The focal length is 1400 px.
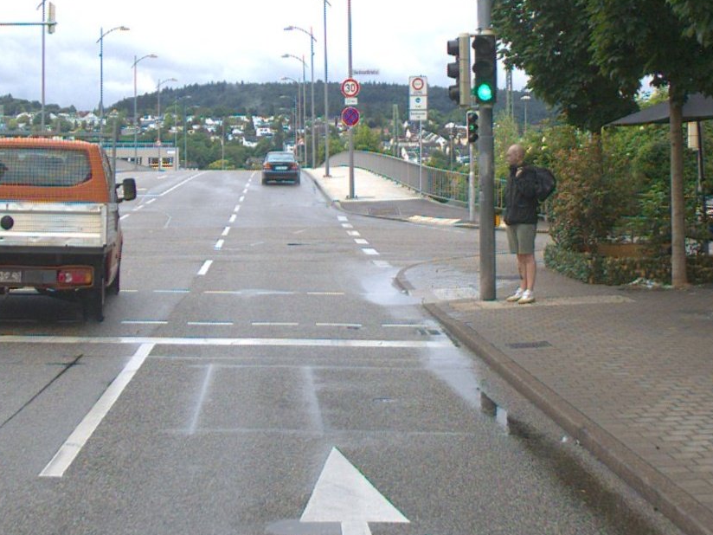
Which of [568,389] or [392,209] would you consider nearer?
[568,389]

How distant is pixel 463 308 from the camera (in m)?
16.4

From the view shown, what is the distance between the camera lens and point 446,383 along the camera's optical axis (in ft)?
35.8

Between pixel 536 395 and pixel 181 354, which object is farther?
pixel 181 354

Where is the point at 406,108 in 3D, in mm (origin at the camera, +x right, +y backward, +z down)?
(1649, -45985, -4989)

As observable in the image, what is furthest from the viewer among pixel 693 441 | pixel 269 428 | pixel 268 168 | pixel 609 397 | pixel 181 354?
pixel 268 168

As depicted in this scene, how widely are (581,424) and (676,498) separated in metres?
1.96

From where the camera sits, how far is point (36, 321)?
15.0 meters

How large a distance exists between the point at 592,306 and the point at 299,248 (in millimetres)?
13569

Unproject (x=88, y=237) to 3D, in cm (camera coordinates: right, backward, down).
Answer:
(-265, -1376, -28)

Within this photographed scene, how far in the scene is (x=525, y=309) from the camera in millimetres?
15817

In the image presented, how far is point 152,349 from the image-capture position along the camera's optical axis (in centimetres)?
1267

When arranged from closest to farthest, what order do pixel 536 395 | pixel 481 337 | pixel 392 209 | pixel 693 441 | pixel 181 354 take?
pixel 693 441, pixel 536 395, pixel 181 354, pixel 481 337, pixel 392 209

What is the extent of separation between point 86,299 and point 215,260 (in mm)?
10555

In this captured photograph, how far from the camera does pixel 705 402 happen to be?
9.22 metres

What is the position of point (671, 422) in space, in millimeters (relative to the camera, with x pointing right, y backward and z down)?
(1882, -8518, 884)

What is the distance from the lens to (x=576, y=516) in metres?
6.68

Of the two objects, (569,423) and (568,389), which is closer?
(569,423)

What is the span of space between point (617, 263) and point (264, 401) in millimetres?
9932

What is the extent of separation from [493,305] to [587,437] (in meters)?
8.03

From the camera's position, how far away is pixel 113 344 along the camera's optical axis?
1332 cm

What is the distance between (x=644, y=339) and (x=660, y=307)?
9.87 ft

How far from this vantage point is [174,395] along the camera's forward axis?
399 inches
